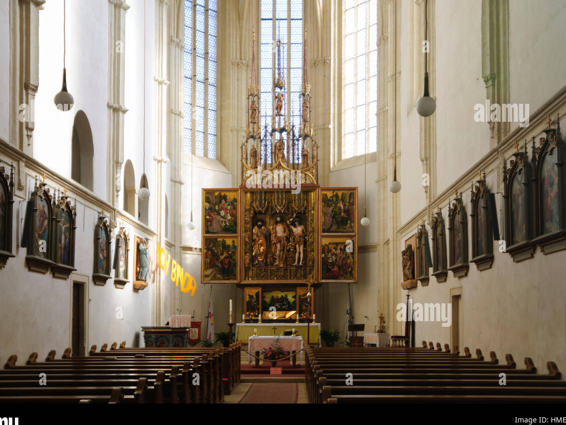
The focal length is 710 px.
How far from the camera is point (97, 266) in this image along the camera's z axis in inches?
695

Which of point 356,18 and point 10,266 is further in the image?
point 356,18

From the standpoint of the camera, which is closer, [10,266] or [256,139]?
[10,266]

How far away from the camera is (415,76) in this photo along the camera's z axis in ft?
75.9

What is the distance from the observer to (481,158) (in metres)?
13.8

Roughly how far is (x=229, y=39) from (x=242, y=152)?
23.1 ft

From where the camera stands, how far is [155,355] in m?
15.5

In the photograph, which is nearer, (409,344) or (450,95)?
(450,95)

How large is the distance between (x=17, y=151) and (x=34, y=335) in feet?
11.6

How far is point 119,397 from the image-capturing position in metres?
7.16

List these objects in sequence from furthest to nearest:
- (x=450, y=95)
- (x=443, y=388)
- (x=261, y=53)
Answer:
(x=261, y=53)
(x=450, y=95)
(x=443, y=388)

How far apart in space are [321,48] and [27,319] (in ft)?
77.4

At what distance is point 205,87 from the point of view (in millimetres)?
32637

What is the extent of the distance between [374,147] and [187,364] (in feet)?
68.7

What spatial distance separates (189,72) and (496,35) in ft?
66.5

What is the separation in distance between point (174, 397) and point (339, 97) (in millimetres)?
25023

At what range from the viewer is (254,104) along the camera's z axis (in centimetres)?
2993

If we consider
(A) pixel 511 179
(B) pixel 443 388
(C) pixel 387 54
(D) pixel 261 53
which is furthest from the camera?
(D) pixel 261 53

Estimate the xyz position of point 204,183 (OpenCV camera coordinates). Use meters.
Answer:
(-3.49, -1.27, 31.44)

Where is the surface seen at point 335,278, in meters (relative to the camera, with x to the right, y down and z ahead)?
(2.06, 2.59, 27.95)

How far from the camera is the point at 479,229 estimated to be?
45.5 ft

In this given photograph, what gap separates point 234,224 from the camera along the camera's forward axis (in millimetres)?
28546

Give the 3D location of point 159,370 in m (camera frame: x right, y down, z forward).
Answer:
(-1.80, 2.28, 10.28)
